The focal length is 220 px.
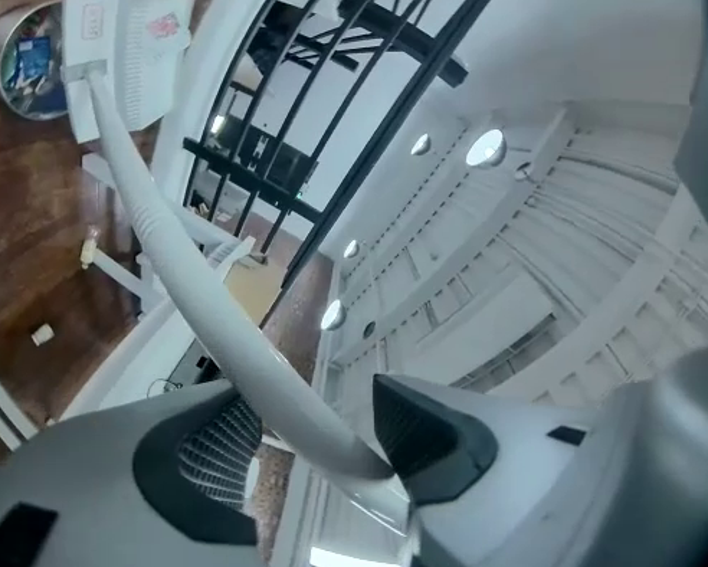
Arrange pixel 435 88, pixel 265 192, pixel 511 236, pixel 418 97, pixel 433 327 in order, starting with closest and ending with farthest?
pixel 418 97
pixel 265 192
pixel 511 236
pixel 433 327
pixel 435 88

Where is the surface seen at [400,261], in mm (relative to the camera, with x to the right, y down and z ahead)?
(992, -463, 4597)

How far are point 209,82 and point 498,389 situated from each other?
2624mm

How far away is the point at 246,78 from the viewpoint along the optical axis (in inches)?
102.71

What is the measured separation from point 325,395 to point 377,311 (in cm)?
186.1

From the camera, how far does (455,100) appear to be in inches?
140.91

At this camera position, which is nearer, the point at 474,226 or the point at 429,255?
the point at 474,226

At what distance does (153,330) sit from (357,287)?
5131 mm

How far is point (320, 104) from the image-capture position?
13.267 ft

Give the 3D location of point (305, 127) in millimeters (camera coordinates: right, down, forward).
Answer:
(-1056, -3744, 4365)

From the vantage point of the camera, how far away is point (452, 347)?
207.7 cm

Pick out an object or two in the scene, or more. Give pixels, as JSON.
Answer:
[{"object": "trash can", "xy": [23, 62]}]

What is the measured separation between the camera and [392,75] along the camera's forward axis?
367.8 centimetres

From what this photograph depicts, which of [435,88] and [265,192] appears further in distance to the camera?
[435,88]

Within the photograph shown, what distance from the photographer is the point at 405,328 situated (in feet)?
11.113

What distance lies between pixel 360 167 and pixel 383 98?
16.192ft

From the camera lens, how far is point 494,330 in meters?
1.782

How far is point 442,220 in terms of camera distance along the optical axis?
3.878m
